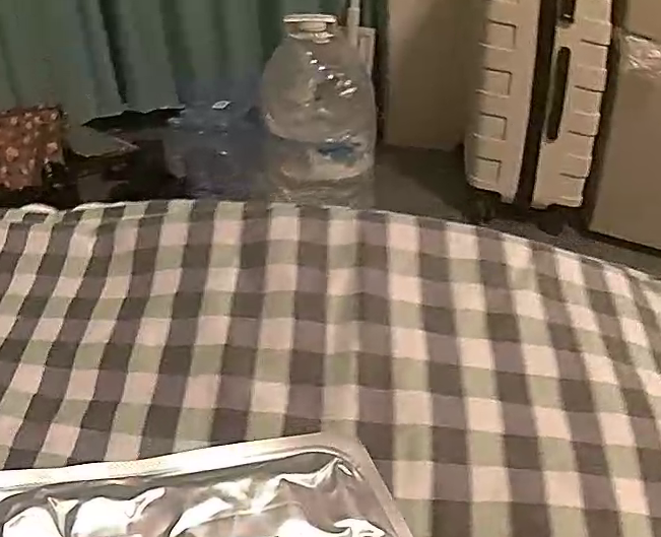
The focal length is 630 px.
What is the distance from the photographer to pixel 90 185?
136.4cm

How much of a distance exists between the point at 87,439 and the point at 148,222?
0.279 feet

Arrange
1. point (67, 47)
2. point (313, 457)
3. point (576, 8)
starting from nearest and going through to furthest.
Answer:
point (313, 457) < point (576, 8) < point (67, 47)

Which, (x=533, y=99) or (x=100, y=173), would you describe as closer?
(x=533, y=99)

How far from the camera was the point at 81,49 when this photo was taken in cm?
169.1

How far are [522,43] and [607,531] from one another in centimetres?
122.5

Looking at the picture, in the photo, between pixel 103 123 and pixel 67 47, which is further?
pixel 103 123

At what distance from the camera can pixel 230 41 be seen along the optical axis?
1.73 metres

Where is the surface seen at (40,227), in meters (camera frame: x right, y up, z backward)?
(-0.103, 0.019, -0.210)

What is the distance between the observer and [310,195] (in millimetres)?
1324

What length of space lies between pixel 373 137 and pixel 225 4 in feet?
2.25

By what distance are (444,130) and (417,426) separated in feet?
5.42

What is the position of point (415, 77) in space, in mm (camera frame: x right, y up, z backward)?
(245, 529, -1658)

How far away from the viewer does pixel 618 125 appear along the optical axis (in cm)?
121.8

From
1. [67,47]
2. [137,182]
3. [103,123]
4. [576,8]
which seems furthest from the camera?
[103,123]

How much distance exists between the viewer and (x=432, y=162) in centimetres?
163.8

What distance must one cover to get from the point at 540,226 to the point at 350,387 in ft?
4.41

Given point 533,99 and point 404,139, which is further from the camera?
point 404,139

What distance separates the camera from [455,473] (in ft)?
0.43

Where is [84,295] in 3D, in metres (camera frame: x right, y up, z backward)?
(-0.076, -0.007, -0.185)

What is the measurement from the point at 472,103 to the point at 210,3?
80.3 centimetres

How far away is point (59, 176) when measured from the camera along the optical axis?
130.1 centimetres

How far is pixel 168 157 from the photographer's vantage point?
1373 millimetres
